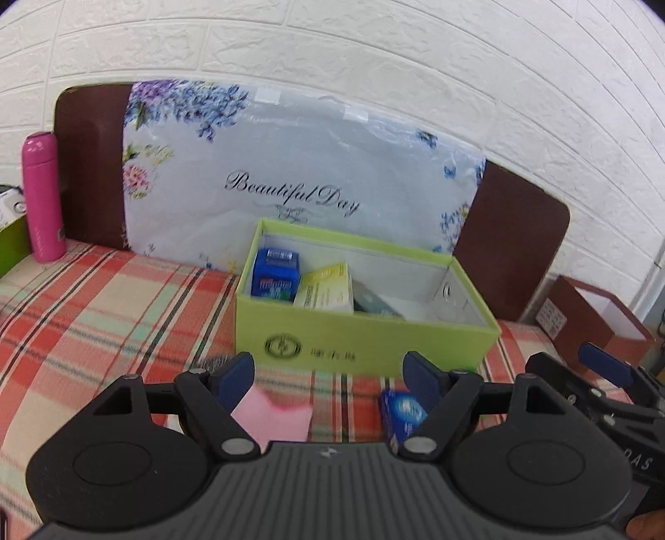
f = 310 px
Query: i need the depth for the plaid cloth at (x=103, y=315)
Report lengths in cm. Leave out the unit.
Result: 29.1
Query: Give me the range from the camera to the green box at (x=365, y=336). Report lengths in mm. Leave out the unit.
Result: 286
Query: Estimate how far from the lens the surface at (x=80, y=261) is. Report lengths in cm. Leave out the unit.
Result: 35.3
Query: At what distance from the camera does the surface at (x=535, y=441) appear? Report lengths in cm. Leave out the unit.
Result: 5.2
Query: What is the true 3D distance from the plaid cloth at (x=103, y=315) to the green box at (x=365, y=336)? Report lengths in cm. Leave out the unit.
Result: 29.8
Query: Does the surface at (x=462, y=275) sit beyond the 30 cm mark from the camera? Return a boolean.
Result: True
